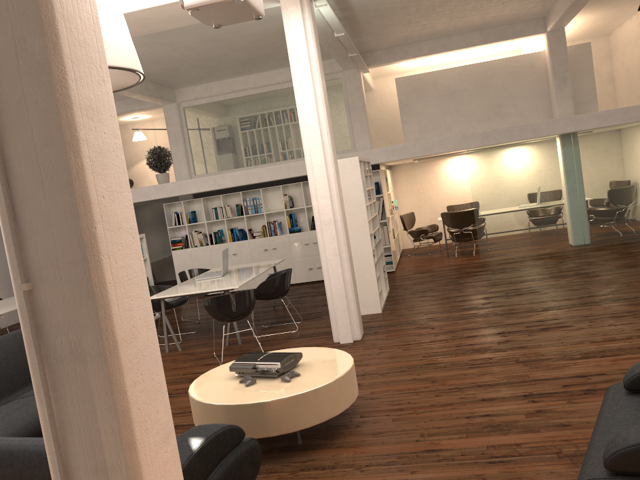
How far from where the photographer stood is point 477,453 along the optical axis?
188 inches

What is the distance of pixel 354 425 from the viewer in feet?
18.8

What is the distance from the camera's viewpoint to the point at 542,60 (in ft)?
46.9

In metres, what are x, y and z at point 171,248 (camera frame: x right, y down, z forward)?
(-3.78, 0.22, 15.42)

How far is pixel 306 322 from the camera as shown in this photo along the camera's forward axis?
1053 centimetres

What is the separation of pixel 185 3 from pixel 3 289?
1301 cm

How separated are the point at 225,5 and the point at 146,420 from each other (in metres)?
3.98

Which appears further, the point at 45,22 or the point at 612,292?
the point at 612,292

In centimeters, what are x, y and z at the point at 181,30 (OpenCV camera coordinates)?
(-239, -362, 1040)

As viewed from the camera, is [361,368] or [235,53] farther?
[235,53]

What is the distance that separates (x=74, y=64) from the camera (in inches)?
94.0

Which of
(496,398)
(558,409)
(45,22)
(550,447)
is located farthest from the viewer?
(496,398)

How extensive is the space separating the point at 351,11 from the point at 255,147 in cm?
539

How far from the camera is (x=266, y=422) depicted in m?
5.11

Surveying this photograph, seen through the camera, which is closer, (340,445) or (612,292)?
(340,445)

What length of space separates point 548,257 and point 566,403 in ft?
27.0

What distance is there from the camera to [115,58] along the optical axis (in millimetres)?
5538

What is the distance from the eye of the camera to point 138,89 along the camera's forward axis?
13462mm

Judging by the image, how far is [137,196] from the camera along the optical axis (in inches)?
590

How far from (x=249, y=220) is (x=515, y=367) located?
970 cm

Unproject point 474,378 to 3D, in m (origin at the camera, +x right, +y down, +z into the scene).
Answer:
(1.66, 1.49, 6.45)

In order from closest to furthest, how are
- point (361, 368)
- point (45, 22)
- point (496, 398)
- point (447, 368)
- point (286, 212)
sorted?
point (45, 22) < point (496, 398) < point (447, 368) < point (361, 368) < point (286, 212)

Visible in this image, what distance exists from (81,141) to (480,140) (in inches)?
474
